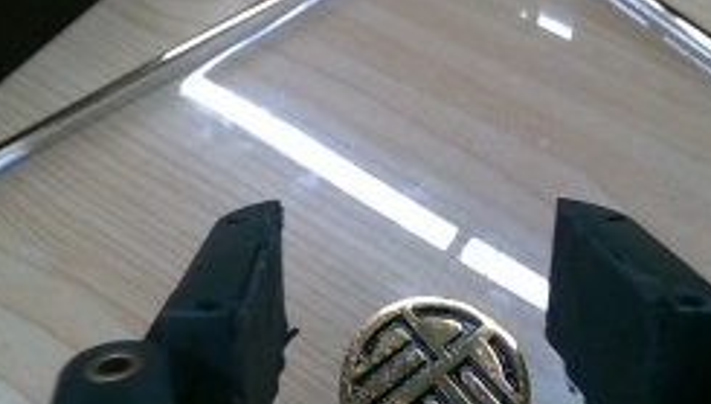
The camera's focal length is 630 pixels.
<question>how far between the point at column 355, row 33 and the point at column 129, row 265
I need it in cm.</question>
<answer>9.4 centimeters</answer>
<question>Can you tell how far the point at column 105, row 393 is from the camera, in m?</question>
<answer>0.061 meters</answer>
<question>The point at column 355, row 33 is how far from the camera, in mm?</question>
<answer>193 millimeters</answer>
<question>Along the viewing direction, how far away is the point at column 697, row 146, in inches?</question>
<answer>6.4 inches</answer>
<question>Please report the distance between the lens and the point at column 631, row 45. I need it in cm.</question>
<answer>18.2 centimeters</answer>
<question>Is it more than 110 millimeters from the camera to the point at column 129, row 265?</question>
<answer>yep</answer>
